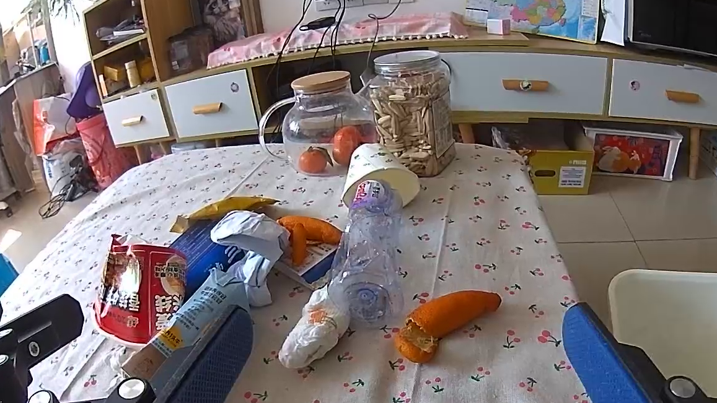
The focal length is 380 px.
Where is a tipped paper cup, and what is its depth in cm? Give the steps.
Pixel: (379, 173)
Edge pixels: (347, 173), (415, 175)
Apparent size = √((415 - 347)² + (175 - 173)²) = 68 px
True size ≈ 7.5 cm
Distance from the camera = focal length · true size / apparent size = 380 · 7.5 / 68 = 41.9 cm
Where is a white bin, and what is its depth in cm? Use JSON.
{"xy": [701, 344], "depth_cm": 37.5}
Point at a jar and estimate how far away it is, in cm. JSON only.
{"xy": [413, 108], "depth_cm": 45.4}
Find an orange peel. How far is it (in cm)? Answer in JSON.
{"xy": [447, 319], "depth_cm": 26.4}
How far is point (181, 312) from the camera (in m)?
0.230
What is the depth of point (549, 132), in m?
1.173
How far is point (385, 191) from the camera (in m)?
0.359
